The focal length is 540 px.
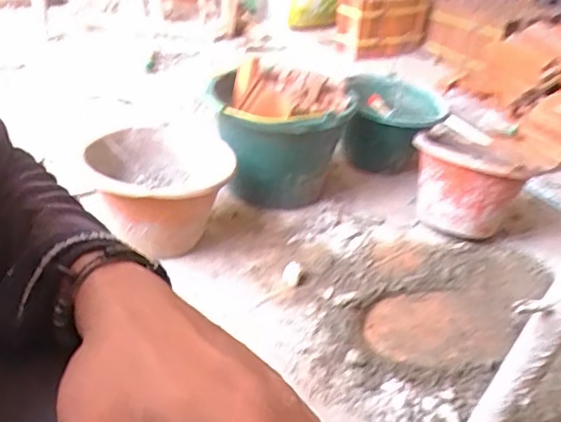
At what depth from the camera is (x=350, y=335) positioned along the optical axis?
0.84 m

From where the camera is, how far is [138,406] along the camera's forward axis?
197 mm

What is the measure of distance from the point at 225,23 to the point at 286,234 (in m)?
1.27

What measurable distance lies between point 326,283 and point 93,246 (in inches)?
28.88

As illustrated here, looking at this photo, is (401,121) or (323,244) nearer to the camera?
(323,244)

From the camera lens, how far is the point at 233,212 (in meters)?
1.13

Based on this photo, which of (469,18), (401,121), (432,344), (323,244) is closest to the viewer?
(432,344)

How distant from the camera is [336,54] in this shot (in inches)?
88.84

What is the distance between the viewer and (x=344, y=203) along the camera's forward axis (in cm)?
116.6

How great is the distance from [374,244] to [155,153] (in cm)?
45.6

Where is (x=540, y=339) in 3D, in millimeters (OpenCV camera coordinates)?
(286, 141, 594)

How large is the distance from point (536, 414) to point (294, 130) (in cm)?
61.3

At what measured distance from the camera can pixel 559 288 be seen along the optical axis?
0.56 meters

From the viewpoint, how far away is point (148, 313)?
0.23 metres

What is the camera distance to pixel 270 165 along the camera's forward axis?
1.08 metres

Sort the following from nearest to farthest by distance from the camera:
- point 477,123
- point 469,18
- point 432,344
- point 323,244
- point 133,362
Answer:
1. point 133,362
2. point 432,344
3. point 323,244
4. point 477,123
5. point 469,18

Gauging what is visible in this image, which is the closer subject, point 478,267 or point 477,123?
point 478,267

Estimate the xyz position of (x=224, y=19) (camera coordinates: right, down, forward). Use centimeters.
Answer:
(-21.7, -74.7, 210.9)

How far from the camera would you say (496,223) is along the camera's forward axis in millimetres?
1031

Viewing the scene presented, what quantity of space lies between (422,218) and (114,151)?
62.9 cm

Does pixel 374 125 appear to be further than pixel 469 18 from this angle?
No

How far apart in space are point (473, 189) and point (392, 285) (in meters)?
0.24

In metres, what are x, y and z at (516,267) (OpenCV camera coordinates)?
(0.456, 0.109, 1.044)
